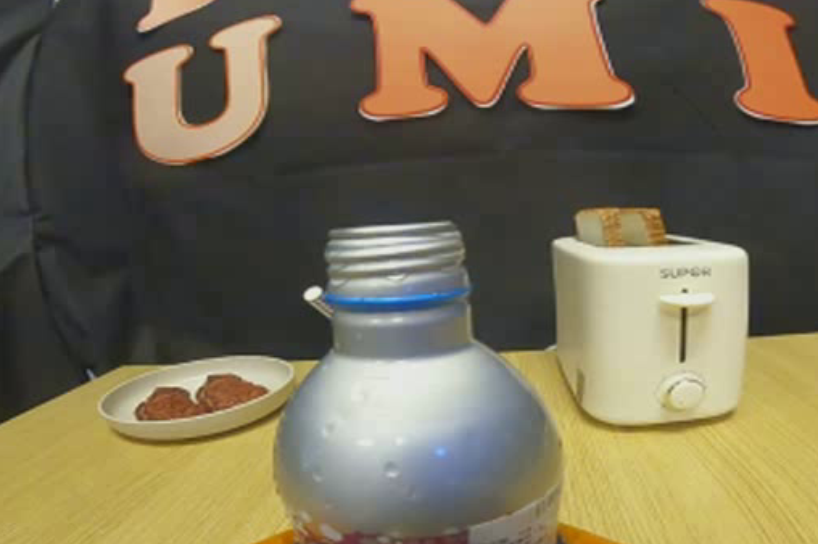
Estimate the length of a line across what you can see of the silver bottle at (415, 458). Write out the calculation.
Actual span ≈ 6.0 cm
Opposite edges: (276, 458), (561, 458)
Apparent span = 561 - 276 = 285 px
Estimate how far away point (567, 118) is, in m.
0.678
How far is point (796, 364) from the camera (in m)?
0.463
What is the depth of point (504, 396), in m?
0.106
